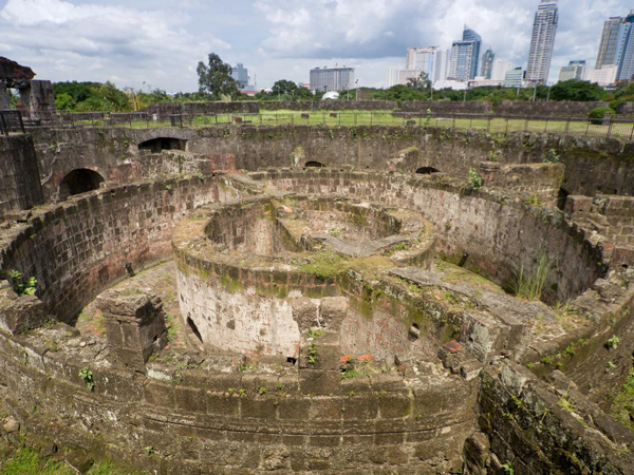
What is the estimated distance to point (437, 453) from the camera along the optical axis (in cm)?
608

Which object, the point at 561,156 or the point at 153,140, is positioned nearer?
the point at 561,156

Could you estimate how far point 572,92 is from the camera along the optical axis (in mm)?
42000

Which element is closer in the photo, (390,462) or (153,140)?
(390,462)

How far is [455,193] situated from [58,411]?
12986mm

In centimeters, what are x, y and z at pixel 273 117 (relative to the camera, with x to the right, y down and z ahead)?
(-352, -965, 3290)

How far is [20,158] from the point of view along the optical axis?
12977 millimetres

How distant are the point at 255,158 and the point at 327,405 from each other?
20686 millimetres

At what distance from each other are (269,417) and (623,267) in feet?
25.2

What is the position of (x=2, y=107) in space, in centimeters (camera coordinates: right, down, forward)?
(-1811, -752, 2353)

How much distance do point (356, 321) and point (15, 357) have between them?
6.27 m

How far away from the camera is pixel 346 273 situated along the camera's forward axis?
29.3 feet

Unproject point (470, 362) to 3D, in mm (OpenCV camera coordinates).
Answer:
(2261, 1840, 6021)

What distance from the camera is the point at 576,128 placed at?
25367 millimetres

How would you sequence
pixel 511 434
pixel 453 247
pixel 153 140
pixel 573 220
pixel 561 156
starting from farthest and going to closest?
pixel 153 140 → pixel 561 156 → pixel 453 247 → pixel 573 220 → pixel 511 434

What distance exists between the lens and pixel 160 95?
47422mm

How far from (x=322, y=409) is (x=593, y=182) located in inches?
654

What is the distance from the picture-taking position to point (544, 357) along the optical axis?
6.26m

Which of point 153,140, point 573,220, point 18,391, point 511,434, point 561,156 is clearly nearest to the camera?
point 511,434

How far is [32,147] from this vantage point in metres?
13.9

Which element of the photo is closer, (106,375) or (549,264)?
(106,375)

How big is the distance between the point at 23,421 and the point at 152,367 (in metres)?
3.05

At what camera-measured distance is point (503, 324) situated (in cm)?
604
